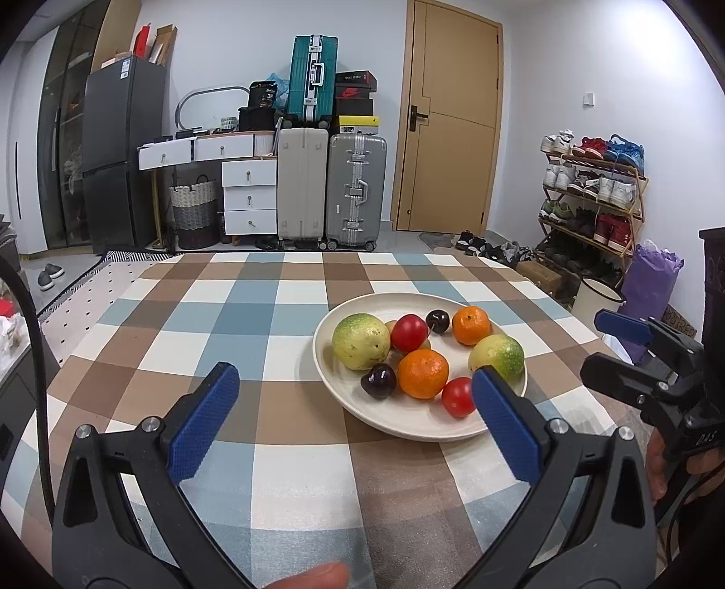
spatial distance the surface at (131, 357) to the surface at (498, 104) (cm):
356
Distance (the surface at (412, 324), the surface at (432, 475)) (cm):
16
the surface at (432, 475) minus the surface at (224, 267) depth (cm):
-33
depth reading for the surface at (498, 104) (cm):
236
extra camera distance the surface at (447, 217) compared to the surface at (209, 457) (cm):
278
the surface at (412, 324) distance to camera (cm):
30
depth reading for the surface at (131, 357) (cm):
26
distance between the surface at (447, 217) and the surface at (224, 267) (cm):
286
